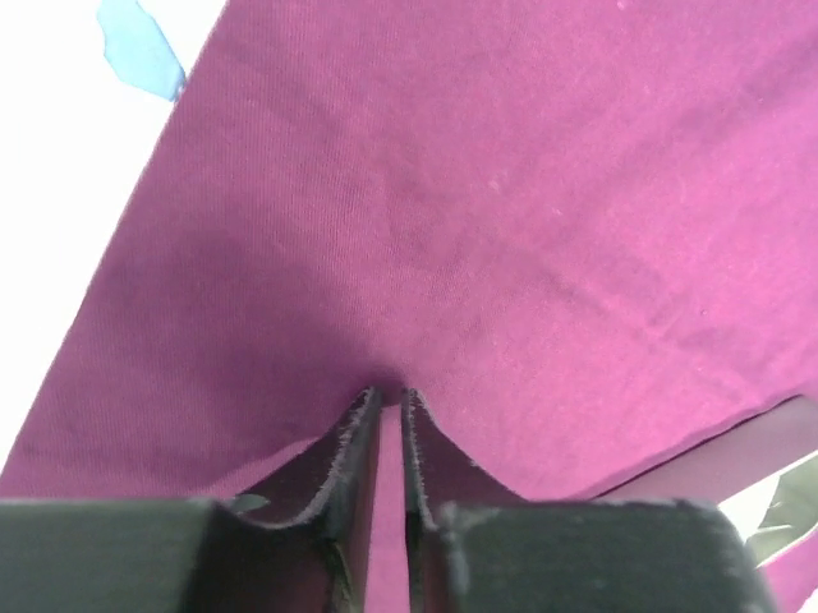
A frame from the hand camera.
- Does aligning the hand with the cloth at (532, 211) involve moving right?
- Yes.
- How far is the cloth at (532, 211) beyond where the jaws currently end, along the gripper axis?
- 1.4 in more.
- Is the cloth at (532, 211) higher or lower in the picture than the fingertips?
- The cloth at (532, 211) is higher in the picture.
